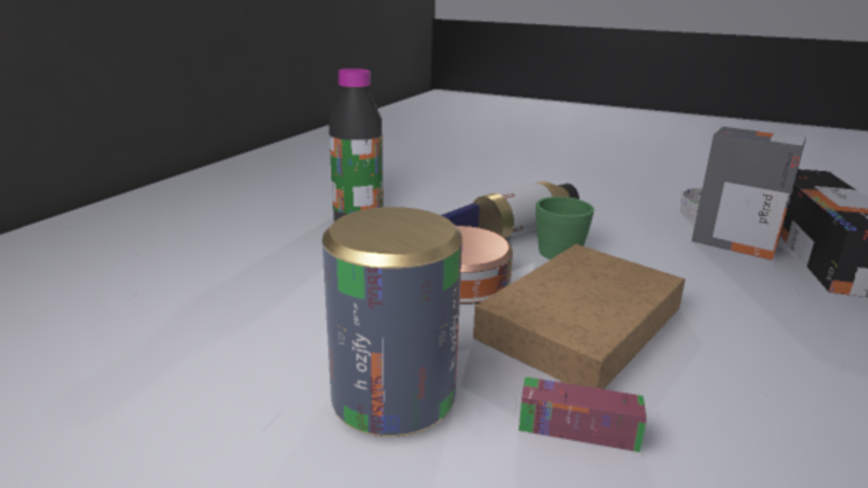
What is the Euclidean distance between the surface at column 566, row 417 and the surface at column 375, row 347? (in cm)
11cm
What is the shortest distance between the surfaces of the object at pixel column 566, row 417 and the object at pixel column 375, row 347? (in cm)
4cm
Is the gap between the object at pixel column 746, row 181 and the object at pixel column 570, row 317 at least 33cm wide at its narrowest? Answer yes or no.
no
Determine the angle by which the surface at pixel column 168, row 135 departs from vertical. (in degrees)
0°
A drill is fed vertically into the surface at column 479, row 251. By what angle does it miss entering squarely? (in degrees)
0°
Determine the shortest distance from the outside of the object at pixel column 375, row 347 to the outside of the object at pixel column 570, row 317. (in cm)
4cm
